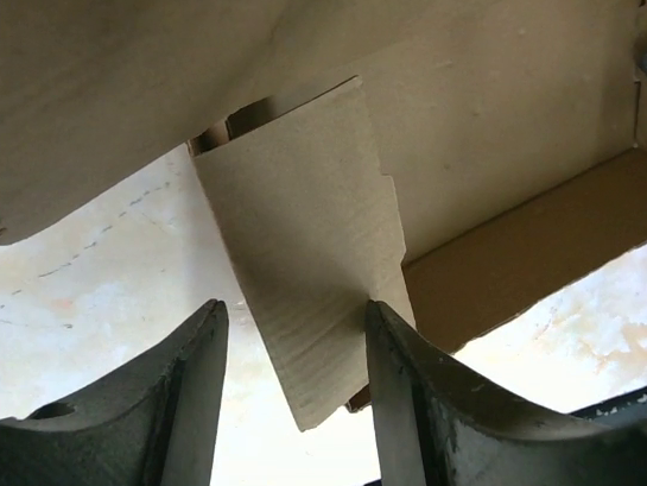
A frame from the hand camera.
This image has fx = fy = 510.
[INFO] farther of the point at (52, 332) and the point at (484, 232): the point at (484, 232)
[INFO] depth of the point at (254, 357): 19.6 centimetres
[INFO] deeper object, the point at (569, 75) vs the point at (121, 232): the point at (569, 75)
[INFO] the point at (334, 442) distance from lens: 23.0 centimetres
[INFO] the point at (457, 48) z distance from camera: 18.3 centimetres
